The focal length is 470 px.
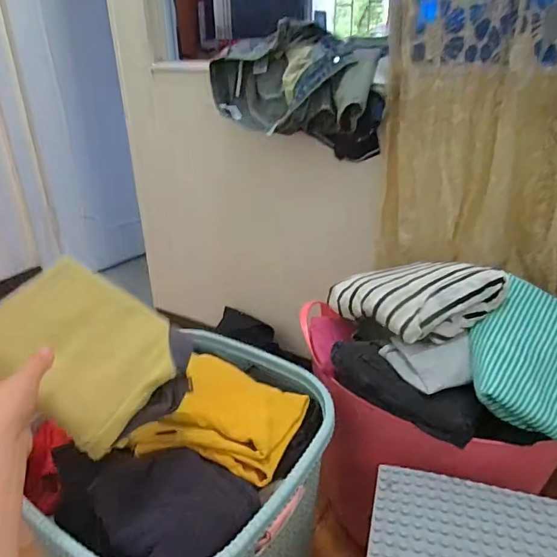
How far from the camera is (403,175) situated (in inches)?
34.69

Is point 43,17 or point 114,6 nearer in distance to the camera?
point 114,6

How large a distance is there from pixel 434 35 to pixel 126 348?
0.680 m

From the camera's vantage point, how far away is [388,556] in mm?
548

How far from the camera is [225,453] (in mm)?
592

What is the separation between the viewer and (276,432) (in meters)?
0.638

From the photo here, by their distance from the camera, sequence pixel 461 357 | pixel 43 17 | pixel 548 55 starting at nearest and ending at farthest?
pixel 461 357 < pixel 548 55 < pixel 43 17

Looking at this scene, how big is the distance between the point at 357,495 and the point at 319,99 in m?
0.745

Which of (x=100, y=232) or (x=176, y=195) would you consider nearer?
(x=176, y=195)

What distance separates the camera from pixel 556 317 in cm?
67.3

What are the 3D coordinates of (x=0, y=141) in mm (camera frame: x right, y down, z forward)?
(-925, -457, 1555)

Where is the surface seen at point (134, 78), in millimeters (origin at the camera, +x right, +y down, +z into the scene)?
(-357, -496, 1155)

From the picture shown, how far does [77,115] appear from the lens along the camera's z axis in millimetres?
1656

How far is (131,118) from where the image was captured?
1.204 m

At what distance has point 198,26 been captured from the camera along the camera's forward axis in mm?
2367

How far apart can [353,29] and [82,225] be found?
1.808m

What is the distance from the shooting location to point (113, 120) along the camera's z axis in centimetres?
170.8

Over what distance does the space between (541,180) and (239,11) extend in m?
2.103

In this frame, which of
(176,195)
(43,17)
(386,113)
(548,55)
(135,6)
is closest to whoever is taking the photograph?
(548,55)

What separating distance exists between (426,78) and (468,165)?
169mm

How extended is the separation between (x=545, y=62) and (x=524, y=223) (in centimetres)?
25.9

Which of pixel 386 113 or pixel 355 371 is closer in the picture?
pixel 355 371

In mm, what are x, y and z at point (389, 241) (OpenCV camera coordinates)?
(230, -77, 972)
